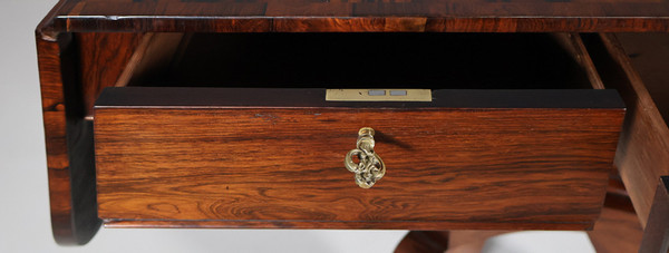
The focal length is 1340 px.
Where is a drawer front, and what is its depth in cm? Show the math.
Pixel: (313, 146)
Edge pixels: (99, 159), (612, 155)
Apparent span = √((612 - 99)² + (159 - 155)²) = 513 px
Physical span ≈ 35.0 cm
Distance = focal length · physical span / apparent span = 1340 · 35.0 / 513 = 91.4 cm
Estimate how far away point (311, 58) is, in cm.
118.7
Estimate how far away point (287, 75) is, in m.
1.15
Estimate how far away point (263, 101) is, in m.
0.89
